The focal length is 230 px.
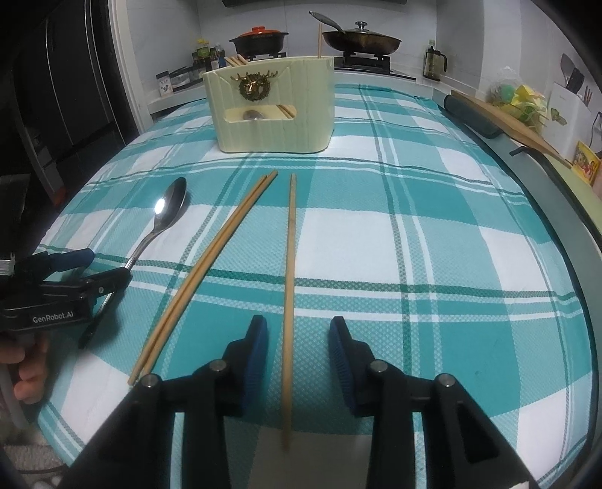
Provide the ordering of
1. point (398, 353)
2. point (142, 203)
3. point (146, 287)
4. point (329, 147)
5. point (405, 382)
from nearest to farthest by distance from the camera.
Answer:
point (405, 382)
point (398, 353)
point (146, 287)
point (142, 203)
point (329, 147)

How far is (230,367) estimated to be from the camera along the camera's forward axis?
0.255ft

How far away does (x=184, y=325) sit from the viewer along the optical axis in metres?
0.14

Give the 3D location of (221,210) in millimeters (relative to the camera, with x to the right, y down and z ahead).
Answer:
(-72, -48, 210)

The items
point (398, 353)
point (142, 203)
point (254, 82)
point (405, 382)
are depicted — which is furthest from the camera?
point (142, 203)

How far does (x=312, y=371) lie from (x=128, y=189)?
34.5 cm

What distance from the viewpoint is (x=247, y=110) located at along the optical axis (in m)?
0.23

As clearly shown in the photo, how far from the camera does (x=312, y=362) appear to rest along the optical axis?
12.2cm

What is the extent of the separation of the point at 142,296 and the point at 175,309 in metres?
0.04

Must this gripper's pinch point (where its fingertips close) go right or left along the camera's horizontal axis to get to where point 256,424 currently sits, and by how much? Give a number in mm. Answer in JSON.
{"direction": "left", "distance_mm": 23}

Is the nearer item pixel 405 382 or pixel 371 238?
pixel 405 382

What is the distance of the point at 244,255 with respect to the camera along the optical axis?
17.3 cm

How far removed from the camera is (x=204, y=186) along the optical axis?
0.24m

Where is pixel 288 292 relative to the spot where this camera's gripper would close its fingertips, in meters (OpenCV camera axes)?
(-0.007, -0.015, 0.022)

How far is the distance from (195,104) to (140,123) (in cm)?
27.2

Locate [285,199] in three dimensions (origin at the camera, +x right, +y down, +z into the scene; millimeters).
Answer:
(-11, -57, 212)

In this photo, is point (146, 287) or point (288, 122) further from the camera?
point (288, 122)

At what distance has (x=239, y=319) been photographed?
14.1 cm

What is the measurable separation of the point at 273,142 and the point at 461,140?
0.36 metres

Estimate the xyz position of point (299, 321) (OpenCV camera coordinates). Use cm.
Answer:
(0.2, 3.8, 13.8)

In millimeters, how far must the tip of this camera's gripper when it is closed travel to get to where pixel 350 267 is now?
57

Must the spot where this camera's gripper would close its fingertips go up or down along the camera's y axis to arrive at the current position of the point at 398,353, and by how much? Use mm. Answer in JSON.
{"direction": "down", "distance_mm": 19}

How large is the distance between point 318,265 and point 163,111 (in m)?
0.92

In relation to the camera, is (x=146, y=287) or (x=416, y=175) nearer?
(x=146, y=287)

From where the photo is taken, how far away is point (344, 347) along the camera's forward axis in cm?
9.4

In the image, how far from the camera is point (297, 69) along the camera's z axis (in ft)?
0.60

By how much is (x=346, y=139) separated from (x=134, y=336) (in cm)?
33.5
